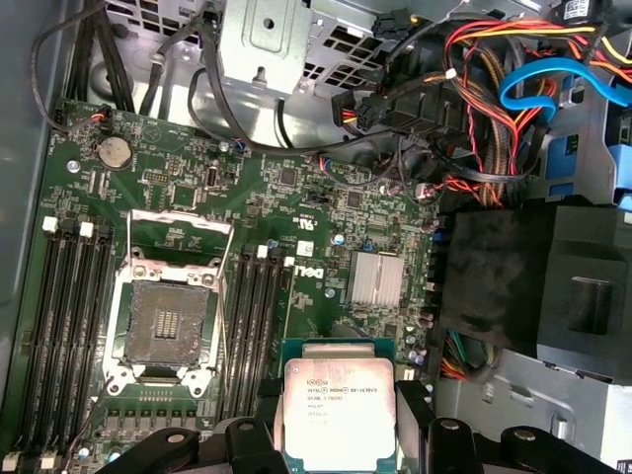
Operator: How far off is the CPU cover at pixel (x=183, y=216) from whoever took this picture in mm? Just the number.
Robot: 281
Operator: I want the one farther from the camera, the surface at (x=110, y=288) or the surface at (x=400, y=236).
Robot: surface at (x=400, y=236)
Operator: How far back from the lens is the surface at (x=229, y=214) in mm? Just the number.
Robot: 293
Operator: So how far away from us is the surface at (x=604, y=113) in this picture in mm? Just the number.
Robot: 246
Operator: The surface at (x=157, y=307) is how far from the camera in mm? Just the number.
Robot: 275
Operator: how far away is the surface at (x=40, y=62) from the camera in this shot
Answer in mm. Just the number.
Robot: 229
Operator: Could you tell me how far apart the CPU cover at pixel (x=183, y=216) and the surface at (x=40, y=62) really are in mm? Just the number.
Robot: 123
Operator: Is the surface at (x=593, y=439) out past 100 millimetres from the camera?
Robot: Yep
